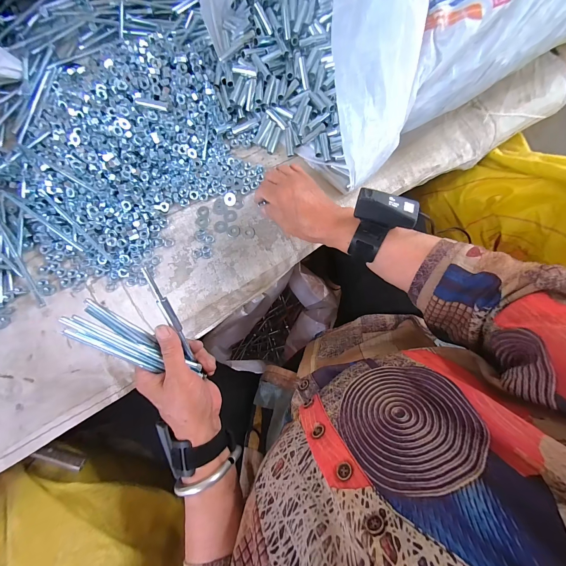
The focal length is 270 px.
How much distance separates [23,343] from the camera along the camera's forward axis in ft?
1.127

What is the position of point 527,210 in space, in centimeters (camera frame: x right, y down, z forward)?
(43.1, -12.8, 48.0)

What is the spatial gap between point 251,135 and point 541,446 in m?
0.475

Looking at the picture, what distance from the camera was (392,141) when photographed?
0.381m

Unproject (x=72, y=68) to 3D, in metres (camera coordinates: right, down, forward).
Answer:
(-0.323, -0.330, 0.418)

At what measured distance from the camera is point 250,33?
410 mm

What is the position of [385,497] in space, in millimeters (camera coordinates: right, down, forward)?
(72, 150, 191)

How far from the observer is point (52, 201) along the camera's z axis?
381mm

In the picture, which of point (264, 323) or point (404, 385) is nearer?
point (404, 385)

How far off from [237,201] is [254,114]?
14.4cm

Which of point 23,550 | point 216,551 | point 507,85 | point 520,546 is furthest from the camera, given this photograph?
point 507,85

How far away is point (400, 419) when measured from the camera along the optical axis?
22.2 cm

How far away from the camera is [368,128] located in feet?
1.249

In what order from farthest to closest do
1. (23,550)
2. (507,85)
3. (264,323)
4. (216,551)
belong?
1. (264,323)
2. (507,85)
3. (23,550)
4. (216,551)

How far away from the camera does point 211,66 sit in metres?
0.420

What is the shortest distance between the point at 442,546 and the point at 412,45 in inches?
18.52

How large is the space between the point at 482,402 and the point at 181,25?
0.622 m

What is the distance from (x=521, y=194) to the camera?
19.26 inches

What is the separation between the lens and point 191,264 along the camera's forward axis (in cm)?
40.2

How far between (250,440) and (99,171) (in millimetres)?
432

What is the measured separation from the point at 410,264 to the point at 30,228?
0.512 m

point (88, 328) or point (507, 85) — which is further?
point (507, 85)

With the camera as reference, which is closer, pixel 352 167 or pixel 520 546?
pixel 520 546
